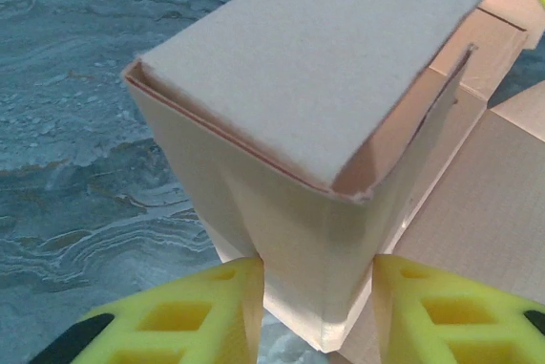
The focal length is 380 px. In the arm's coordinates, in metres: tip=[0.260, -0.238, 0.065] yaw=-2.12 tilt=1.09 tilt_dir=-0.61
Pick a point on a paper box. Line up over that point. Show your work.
Paper box: at (315, 68)
Going straight down, the gripper lands at: (315, 276)
Gap right in the picture ≈ -0.006 m
Gap up in the picture ≈ 0.016 m
Picture right, in the arm's axes = (cos(yaw), sin(yaw)) = (cos(-2.12), sin(-2.12)) = (-0.522, -0.853)
Picture up, in the arm's axes = (-sin(yaw), cos(yaw)) = (0.853, -0.522)
Move = gap right × picture right + gap up × picture up = -0.006 × (-0.522, -0.853) + 0.016 × (0.853, -0.522) = (0.017, -0.003) m
New position = tip + move = (0.260, -0.238) + (0.017, -0.003) = (0.277, -0.241) m
Distance to move = √(0.017² + (-0.003)²) = 0.017 m
Already lined up (within 0.02 m)? 0.017 < 0.02, so yes
